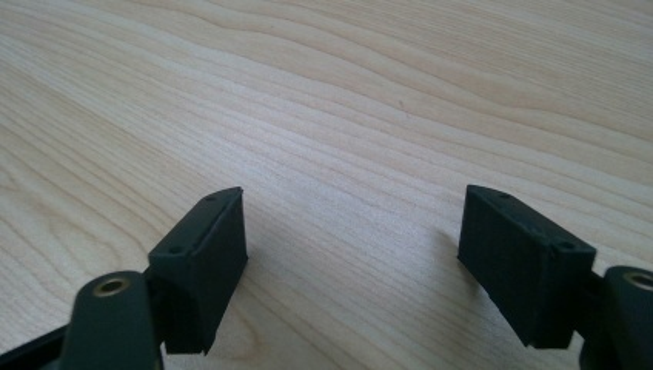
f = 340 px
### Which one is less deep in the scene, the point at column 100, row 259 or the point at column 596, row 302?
point at column 596, row 302

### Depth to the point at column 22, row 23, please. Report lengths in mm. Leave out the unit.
199

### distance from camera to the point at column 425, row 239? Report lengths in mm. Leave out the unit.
135

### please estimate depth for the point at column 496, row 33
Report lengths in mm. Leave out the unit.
186

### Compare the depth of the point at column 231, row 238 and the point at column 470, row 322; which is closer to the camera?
point at column 231, row 238

